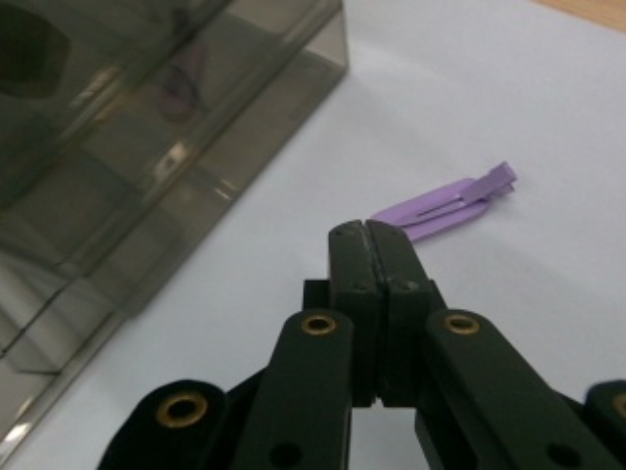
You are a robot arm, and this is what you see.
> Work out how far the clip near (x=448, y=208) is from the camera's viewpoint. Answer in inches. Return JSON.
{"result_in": 5.9}
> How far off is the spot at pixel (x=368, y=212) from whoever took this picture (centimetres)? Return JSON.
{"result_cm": 15.8}
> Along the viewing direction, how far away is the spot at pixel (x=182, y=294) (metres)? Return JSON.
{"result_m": 0.156}
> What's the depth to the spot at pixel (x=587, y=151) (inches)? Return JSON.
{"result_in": 6.0}
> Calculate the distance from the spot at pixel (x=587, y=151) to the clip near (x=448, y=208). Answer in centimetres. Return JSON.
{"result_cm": 5.8}
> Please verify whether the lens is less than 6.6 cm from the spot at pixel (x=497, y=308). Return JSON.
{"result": false}
